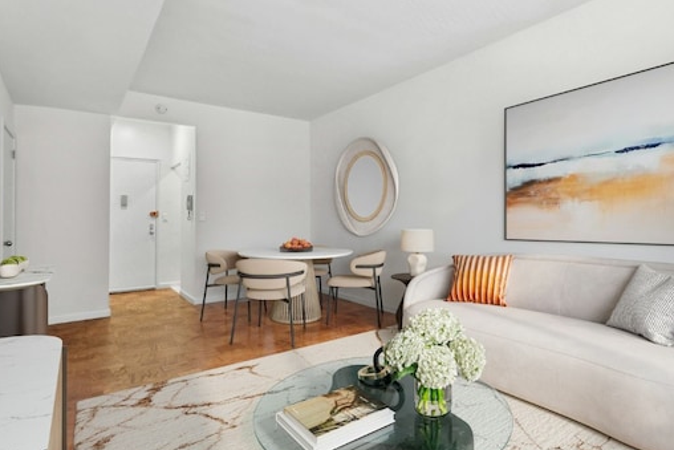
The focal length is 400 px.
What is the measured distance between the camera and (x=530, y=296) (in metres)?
2.86

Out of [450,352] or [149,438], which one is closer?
[450,352]

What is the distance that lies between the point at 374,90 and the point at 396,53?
3.58ft

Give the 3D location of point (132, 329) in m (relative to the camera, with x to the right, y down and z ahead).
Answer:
(-2.03, 1.06, 4.16)

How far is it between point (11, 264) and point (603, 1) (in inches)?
174

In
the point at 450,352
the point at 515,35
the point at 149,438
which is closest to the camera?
the point at 450,352

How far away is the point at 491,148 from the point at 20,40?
3.60 meters

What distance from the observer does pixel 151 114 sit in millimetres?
5083

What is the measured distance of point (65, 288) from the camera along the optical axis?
4.57 m

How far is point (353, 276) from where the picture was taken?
4470 mm

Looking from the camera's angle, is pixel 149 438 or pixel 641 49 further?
pixel 641 49

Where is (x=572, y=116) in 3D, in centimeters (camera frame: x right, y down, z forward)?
(177, -81, 290)

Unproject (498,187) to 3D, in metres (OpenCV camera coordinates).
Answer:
(1.43, -0.33, 3.44)

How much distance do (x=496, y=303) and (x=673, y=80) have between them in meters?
1.83

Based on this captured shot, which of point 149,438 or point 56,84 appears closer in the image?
point 149,438

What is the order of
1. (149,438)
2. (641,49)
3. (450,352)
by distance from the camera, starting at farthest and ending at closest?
(641,49)
(149,438)
(450,352)

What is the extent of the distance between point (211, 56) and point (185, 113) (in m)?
1.59

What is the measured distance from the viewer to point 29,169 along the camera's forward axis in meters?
4.42

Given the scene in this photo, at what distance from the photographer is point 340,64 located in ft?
13.2

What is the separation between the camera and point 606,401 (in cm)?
182

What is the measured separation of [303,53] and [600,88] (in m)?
2.49

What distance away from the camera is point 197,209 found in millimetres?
5339

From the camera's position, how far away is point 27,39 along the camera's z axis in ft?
9.59
